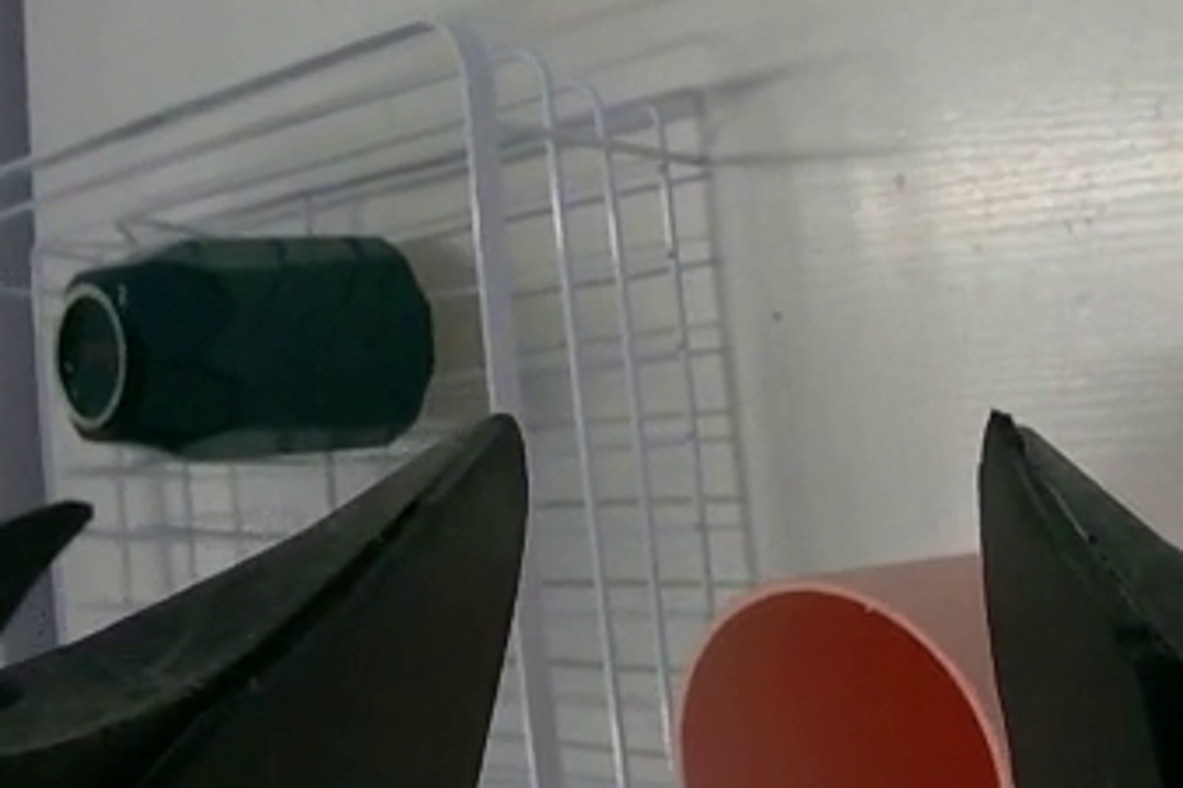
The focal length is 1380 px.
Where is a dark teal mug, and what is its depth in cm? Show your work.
Location: (250, 344)
Opposite edges: (57, 350), (432, 350)
Size in pixels = 432 - 57 = 375 px
Physical size ≈ 12.6 cm
Depth = focal length * physical size / size in pixels = 1380 * 12.6 / 375 = 46.4 cm
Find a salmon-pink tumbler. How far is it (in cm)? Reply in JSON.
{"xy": [848, 786], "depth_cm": 33.8}
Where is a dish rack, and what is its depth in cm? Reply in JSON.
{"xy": [544, 208], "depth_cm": 51.7}
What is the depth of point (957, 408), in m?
0.417
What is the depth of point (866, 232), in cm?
43.4
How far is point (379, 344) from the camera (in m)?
0.502
